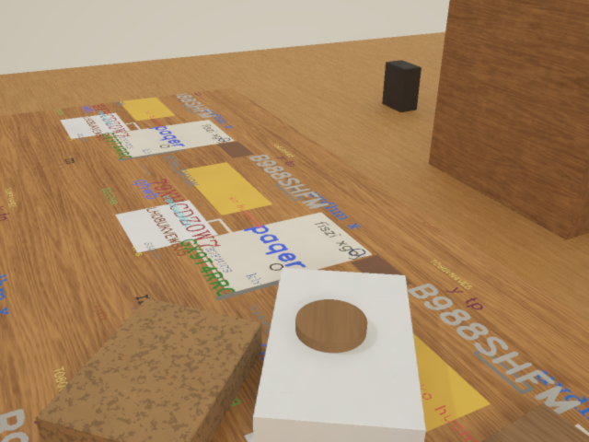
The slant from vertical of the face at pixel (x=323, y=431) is 0°.
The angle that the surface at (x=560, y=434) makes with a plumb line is 90°.
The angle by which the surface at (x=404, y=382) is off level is 0°.
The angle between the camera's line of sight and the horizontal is 28°.
